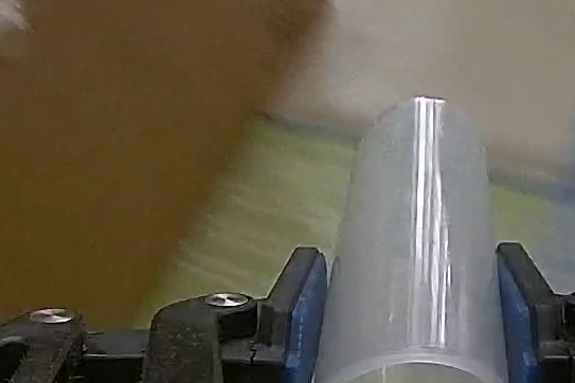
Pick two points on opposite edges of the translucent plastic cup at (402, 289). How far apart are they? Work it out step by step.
Actual size ~ 2.6 cm
Endpoints: (329, 284), (499, 296)
Size in pixels = sqrt((499 - 329)**2 + (296 - 284)**2) = 170 px
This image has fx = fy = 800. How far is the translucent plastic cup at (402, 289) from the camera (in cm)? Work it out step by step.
Depth = focal length * actual size / size in pixels = 800 * 2.6 / 170 = 12.2 cm
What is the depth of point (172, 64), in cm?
27.5
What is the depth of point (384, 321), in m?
0.106
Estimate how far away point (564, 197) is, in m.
0.290
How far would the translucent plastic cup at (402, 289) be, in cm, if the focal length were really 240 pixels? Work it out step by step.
Depth = focal length * actual size / size in pixels = 240 * 2.6 / 170 = 3.7 cm
